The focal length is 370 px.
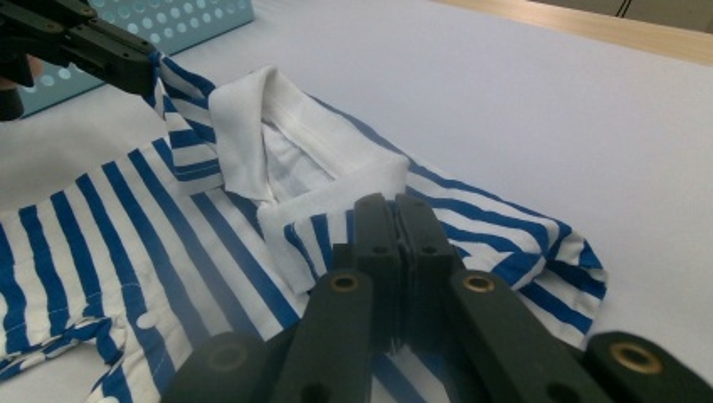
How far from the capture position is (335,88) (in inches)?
12.16

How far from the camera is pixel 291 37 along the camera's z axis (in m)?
0.391

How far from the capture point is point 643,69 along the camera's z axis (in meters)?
0.272

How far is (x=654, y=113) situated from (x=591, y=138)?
0.051 m

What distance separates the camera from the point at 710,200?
0.610 ft

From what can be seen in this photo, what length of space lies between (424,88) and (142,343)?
0.252 m

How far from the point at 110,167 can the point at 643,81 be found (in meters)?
0.396

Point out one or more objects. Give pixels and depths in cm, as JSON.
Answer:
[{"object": "fabric", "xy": [108, 227], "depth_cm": 22.8}]

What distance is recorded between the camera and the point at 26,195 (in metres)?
0.266

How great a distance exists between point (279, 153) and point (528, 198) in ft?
0.452

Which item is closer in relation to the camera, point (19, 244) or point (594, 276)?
point (594, 276)

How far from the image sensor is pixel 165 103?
19.9cm

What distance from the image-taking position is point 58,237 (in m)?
0.228

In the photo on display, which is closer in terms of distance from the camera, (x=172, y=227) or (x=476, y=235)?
(x=476, y=235)

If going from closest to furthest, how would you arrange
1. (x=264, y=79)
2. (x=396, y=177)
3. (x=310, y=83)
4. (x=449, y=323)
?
(x=449, y=323) → (x=396, y=177) → (x=264, y=79) → (x=310, y=83)

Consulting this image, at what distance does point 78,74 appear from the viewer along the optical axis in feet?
1.154

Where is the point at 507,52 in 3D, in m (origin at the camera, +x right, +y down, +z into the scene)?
(0.130, -0.127, 0.313)

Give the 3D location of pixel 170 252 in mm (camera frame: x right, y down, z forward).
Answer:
(-106, 30, 208)
